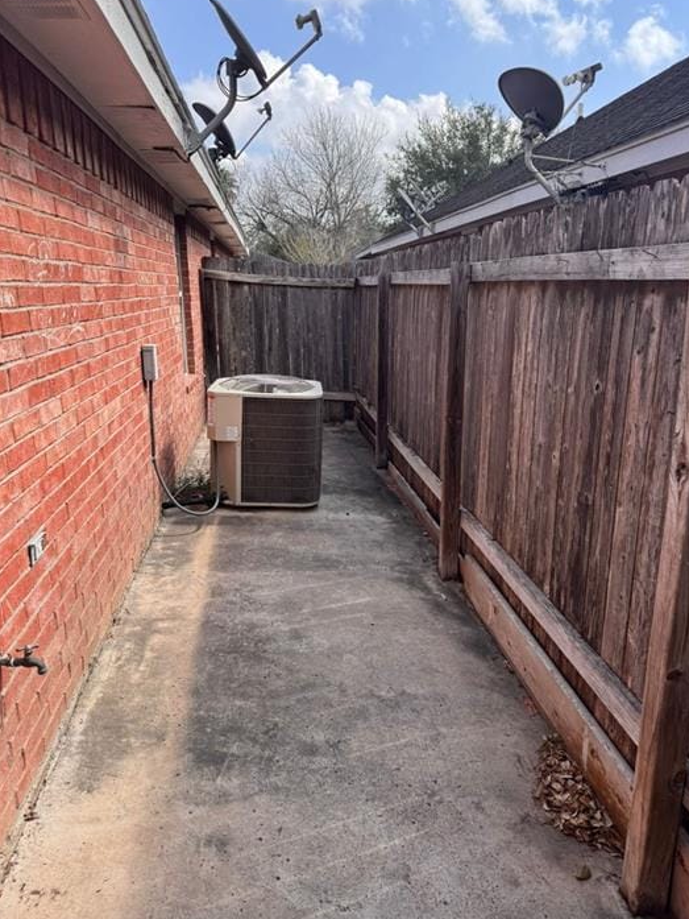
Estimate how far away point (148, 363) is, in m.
4.29
